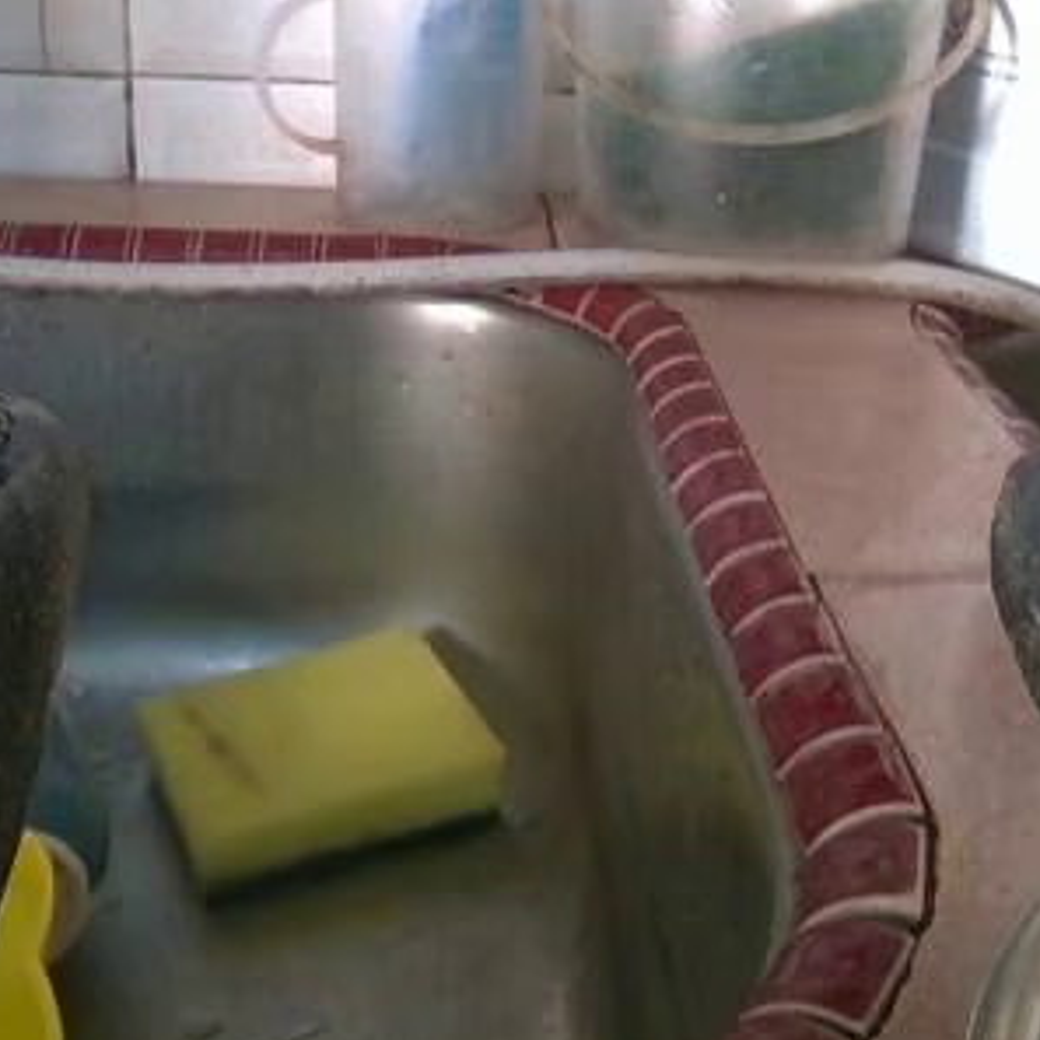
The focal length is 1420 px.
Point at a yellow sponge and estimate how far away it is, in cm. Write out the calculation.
Position in the image: (327, 751)
Endpoints: (169, 798), (475, 709)
Size in pixels = sqrt((475 - 169)^2 + (798 - 709)^2) = 319 px
Real size ≈ 9.2 cm
Depth = focal length * real size / size in pixels = 1420 * 9.2 / 319 = 41.0 cm
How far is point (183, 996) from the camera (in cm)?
36.2
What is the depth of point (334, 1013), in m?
0.355
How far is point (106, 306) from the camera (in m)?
0.425
